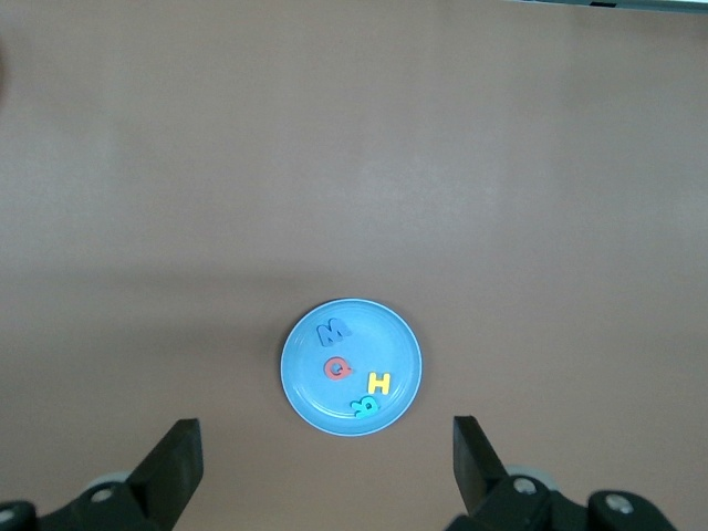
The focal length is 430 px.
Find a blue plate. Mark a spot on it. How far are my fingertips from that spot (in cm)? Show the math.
Where the fingertips would meet: at (328, 423), depth ≈ 16.4 cm
Blue plate: at (352, 362), depth ≈ 61.4 cm
Ahead = object depth - fingertip depth = 61.4 - 16.4 = 45.0 cm
Right of the fingertips ≈ 0.5 cm
Down from the fingertips ≈ 7.7 cm
Distance = √(ahead² + right² + down²) = √(45.0² + 0.5² + 7.7²) = 45.7 cm
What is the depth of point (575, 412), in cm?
64.1
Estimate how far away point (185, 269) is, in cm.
59.8
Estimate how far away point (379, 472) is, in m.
0.636
